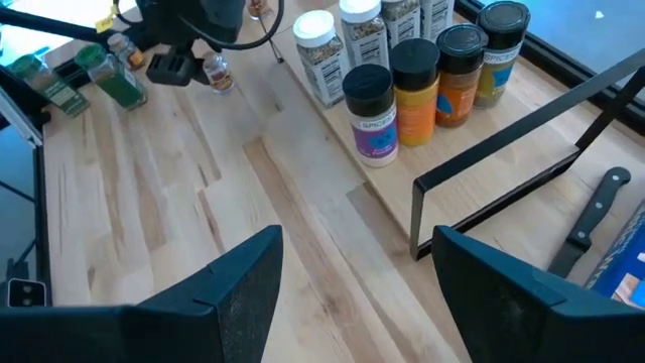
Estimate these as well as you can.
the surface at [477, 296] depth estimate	3 in.
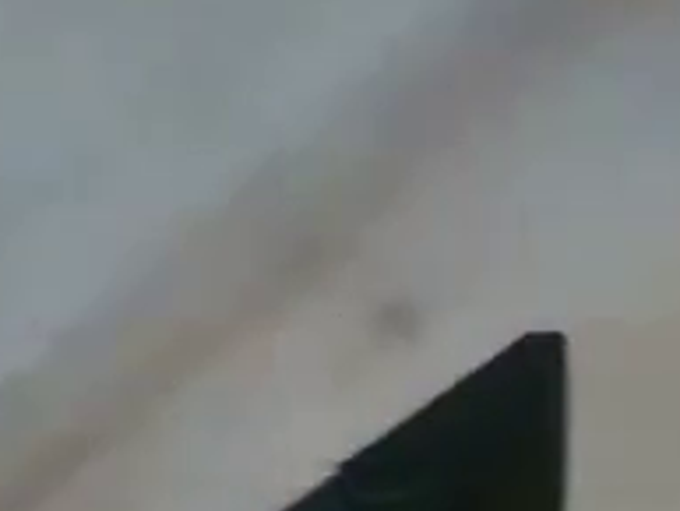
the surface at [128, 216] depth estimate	8 in.
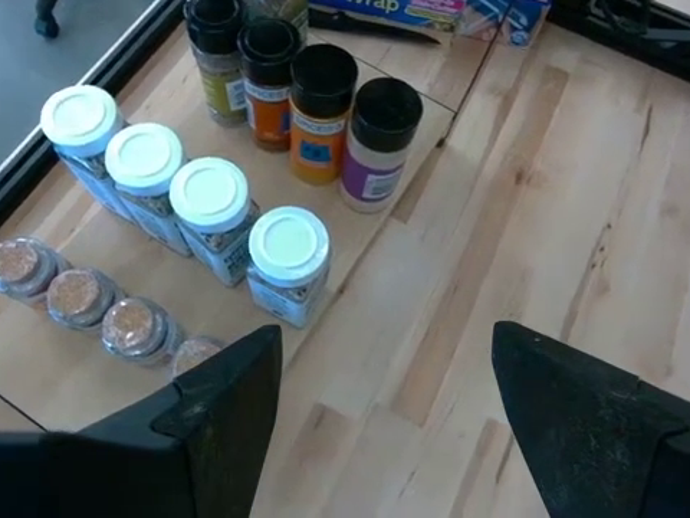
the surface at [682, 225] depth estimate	19 in.
